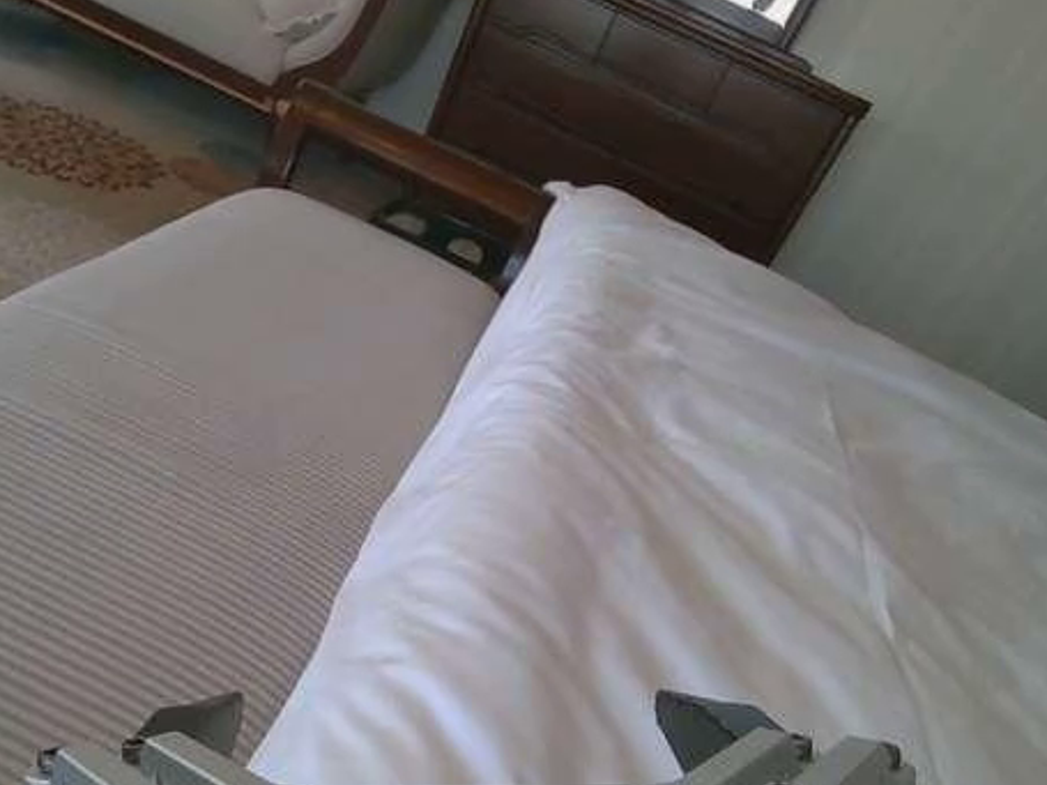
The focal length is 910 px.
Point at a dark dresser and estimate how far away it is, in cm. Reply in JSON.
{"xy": [590, 77], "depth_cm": 268.0}
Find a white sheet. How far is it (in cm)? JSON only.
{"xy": [691, 484], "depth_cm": 72.8}
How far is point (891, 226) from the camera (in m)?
3.080
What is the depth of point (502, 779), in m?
0.394
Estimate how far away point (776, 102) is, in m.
2.592
